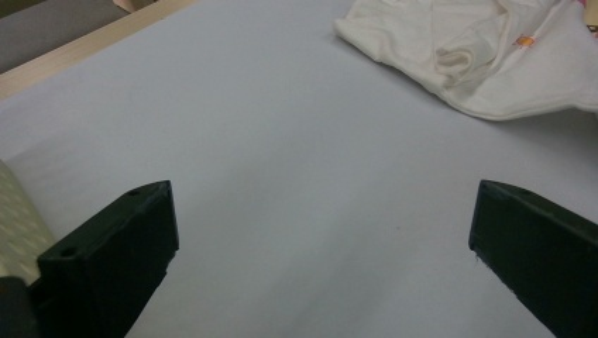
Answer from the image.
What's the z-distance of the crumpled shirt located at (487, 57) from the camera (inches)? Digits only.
11.0
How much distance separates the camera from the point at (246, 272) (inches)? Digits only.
7.2
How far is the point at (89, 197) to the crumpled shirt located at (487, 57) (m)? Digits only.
0.353
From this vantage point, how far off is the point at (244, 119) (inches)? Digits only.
10.2
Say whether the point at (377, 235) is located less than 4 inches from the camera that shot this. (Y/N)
N.
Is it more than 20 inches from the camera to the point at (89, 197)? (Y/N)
N.
